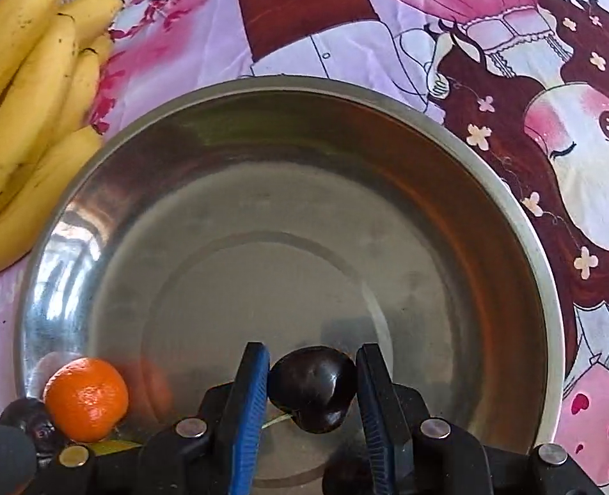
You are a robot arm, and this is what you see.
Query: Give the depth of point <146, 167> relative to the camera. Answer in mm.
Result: 178
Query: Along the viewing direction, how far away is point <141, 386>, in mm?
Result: 169
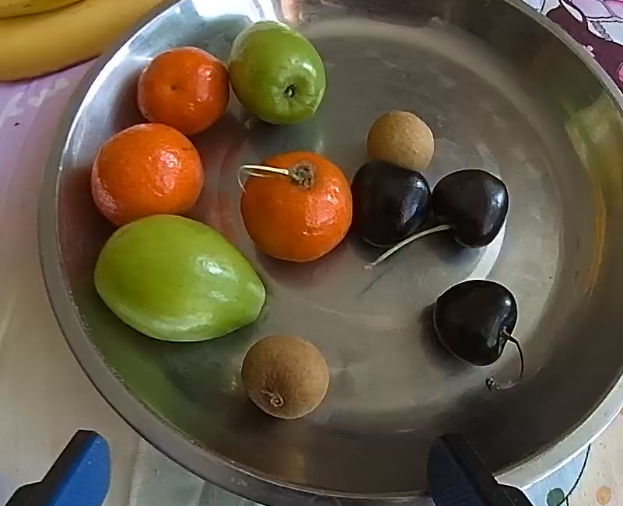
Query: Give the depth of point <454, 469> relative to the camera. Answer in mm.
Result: 93
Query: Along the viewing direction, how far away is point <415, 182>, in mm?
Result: 163
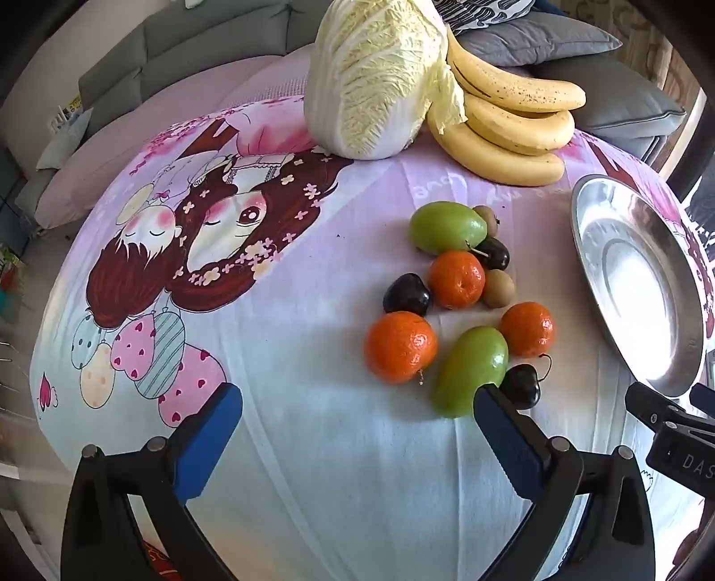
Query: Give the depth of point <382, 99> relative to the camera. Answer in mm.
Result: 160
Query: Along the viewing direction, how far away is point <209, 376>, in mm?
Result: 168
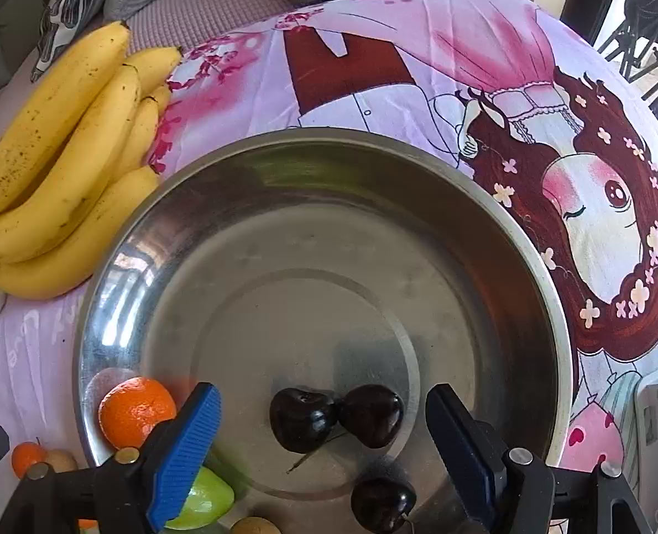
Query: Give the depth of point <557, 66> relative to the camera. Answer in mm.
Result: 189
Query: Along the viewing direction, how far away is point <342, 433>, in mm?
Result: 142
